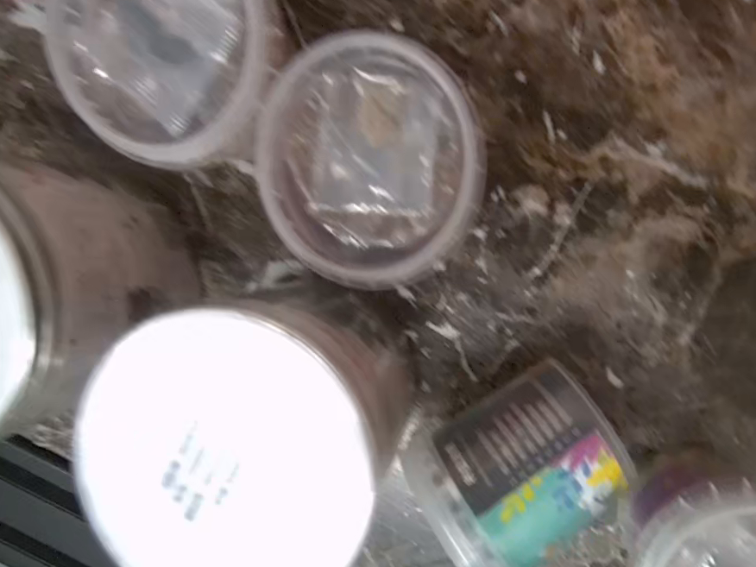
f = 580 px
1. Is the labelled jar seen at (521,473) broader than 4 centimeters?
Yep.
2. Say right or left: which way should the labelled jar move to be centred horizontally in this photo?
Left.
